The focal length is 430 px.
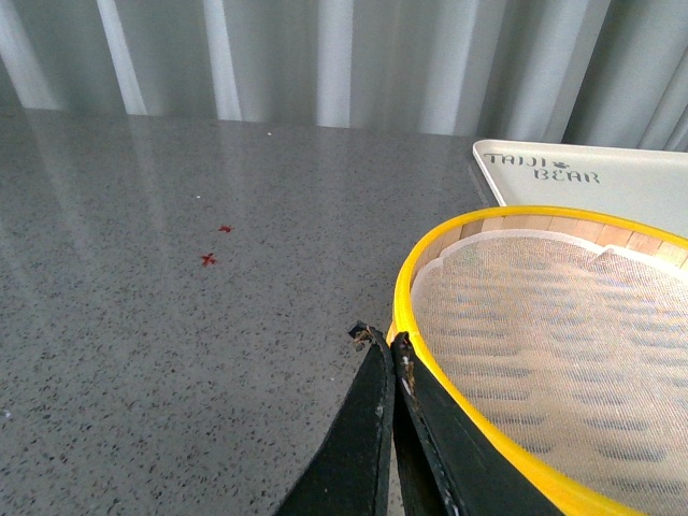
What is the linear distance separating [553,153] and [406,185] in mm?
255

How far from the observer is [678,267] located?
27.3 centimetres

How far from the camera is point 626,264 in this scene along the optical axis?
11.48 inches

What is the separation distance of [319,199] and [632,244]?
273 millimetres

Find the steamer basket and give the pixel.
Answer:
[430,242]

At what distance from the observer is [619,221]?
0.935 ft

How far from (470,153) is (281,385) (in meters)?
0.452

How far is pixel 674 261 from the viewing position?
0.900 ft

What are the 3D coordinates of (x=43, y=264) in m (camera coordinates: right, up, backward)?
(-0.231, 0.000, -0.327)

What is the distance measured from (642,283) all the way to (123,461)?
0.327 metres

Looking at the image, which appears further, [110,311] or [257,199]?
[257,199]

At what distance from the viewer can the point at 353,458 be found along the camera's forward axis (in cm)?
6.4

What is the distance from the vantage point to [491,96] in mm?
600

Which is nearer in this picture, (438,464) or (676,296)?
(438,464)

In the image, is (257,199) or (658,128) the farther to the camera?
(658,128)

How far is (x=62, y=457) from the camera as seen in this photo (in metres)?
0.203

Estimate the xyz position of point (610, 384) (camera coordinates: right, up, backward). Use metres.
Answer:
(0.137, -0.062, -0.219)

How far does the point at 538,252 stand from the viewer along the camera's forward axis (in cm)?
30.3
